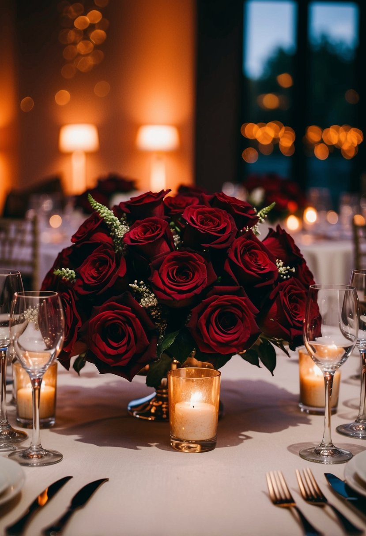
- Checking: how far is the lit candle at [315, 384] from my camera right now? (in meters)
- I'd say 1.454 meters.
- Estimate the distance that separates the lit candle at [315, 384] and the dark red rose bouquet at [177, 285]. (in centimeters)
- I'd say 29.1 centimeters.
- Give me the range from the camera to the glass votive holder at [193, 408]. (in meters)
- 1.261 meters or so.
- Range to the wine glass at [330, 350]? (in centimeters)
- 126.4 centimeters or so.
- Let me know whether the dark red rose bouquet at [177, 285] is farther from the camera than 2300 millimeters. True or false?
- False
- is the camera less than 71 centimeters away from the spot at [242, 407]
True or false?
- False
